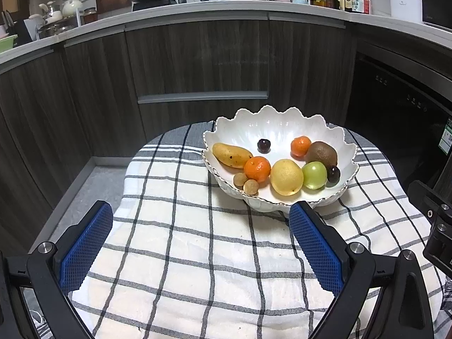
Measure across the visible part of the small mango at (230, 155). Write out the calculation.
Actual size ≈ 4.0 cm
Endpoints: (228, 167), (233, 145)
Apparent size = √((233 - 228)² + (167 - 145)²) = 23 px
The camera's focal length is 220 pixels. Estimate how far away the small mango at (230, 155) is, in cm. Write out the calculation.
Distance = focal length · actual size / apparent size = 220 · 4.0 / 23 = 38.3 cm
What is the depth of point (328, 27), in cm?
68.7
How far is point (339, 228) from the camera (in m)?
0.26
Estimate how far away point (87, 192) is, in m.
1.05
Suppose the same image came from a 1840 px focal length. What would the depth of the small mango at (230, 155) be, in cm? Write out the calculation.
Distance = focal length · actual size / apparent size = 1840 · 4.0 / 23 = 320.0 cm
